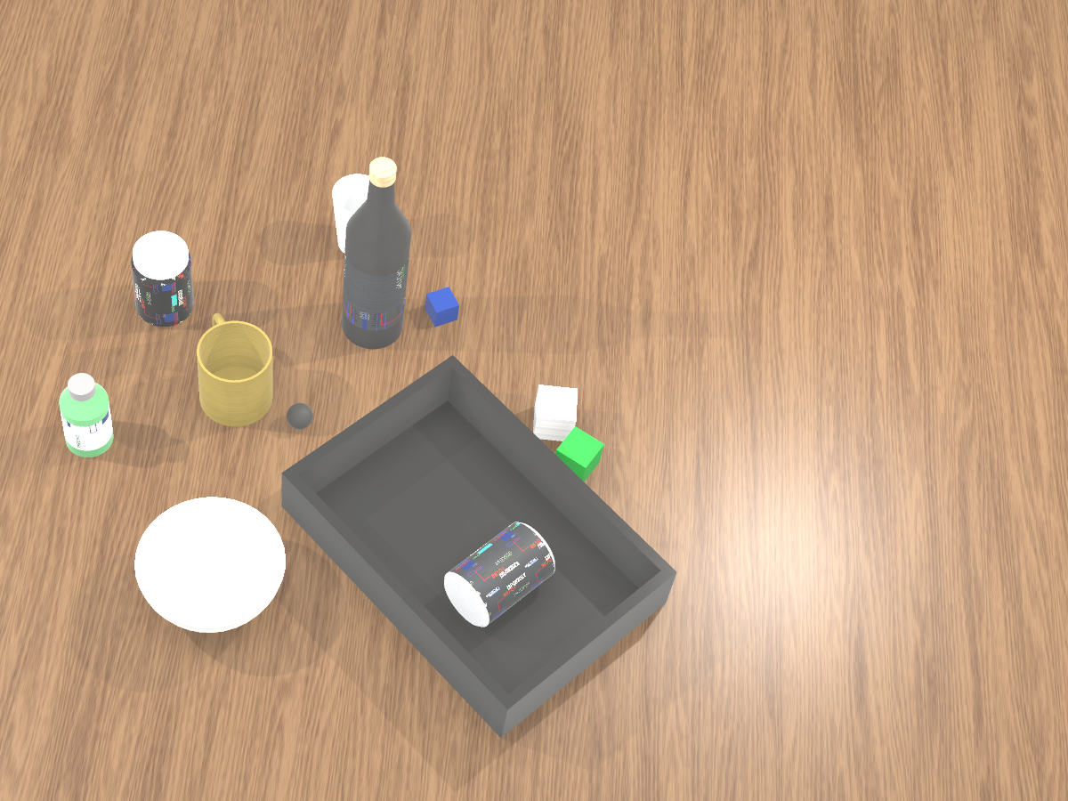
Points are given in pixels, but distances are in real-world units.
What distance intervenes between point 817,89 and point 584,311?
0.533 meters

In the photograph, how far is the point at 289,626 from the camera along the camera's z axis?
2.157 metres

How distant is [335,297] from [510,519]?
1.245 feet

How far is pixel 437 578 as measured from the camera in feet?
7.242

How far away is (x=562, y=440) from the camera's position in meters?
2.330

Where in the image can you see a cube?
(580, 452)

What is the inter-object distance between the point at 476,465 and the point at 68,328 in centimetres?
52.7

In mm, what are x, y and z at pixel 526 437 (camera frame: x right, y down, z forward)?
(-9, 43, 2241)

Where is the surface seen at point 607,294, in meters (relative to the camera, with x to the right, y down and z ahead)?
(0.094, -0.136, 2.463)

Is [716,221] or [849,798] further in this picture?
[716,221]

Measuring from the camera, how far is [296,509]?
2206 mm

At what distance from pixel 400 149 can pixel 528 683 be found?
0.823m

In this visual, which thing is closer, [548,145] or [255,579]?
[255,579]

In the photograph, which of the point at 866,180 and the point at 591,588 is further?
the point at 866,180

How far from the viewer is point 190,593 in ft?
7.091

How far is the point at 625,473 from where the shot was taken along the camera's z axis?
2317mm

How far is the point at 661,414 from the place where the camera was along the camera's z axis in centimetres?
237.0

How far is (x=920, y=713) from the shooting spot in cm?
218.4
